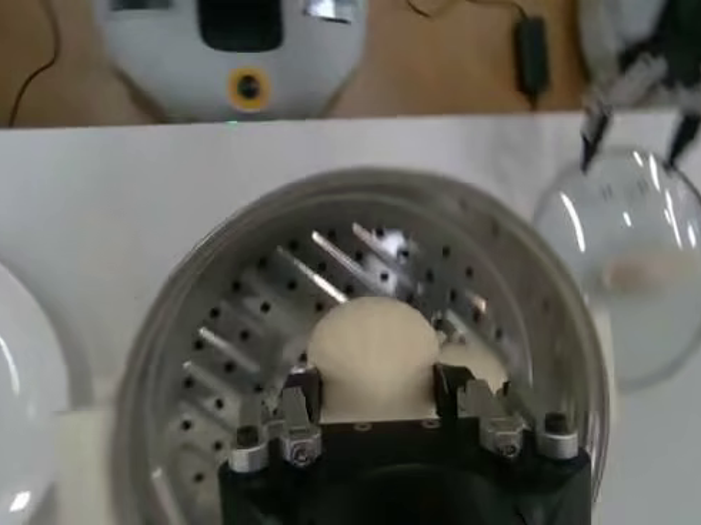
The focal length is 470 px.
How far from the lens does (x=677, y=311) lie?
570mm

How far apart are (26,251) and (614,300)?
2.026 ft

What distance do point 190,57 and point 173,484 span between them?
0.853 metres

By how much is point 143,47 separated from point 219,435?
2.784ft

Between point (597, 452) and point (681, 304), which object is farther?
point (681, 304)

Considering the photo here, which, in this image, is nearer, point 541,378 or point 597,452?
point 597,452

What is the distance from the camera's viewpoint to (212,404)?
309mm

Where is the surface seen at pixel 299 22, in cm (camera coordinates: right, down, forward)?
(-10.9, -50.9, 100.3)

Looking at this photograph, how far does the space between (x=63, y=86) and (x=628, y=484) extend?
131.6 centimetres

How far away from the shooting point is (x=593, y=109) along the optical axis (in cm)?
46.3

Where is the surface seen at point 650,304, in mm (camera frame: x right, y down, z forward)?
(364, 51, 561)

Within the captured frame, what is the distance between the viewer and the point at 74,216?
0.422 meters

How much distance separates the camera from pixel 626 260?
0.550m

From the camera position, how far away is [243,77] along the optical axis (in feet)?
3.169

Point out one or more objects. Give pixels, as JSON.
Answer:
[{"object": "held bun", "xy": [373, 350]}]

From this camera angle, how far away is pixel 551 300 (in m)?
0.323

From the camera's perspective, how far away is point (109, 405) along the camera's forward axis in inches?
9.34
